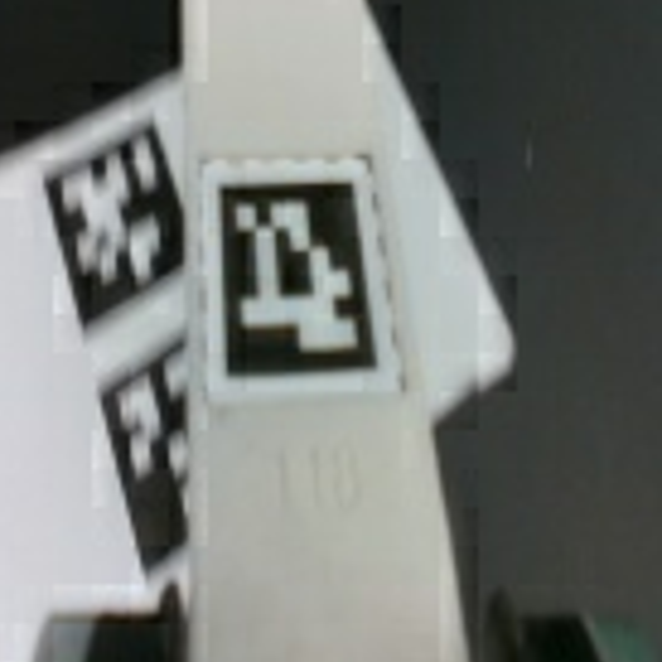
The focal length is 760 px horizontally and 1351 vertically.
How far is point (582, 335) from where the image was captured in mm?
332

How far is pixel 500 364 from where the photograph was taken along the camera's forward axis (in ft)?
1.046

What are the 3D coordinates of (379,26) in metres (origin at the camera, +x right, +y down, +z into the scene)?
(0.023, -0.083, 0.367)

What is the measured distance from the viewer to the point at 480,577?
0.944 feet

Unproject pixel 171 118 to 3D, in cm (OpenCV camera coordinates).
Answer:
(-6.9, -5.2, 32.5)

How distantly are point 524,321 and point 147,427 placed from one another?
159 mm

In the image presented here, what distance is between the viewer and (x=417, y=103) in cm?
35.6

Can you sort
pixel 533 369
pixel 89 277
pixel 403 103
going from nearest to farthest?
pixel 89 277, pixel 533 369, pixel 403 103

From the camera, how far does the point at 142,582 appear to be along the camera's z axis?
262mm

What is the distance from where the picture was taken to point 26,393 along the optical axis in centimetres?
27.5

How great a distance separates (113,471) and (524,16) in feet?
0.791

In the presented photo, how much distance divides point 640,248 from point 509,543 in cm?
11.5

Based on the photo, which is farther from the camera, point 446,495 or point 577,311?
point 577,311

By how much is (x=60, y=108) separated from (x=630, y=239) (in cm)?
25.5

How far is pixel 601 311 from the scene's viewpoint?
33.8cm

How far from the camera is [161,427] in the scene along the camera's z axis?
11.05 inches

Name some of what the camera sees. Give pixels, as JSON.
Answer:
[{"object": "leg", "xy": [302, 219]}]

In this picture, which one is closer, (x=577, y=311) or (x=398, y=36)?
(x=577, y=311)
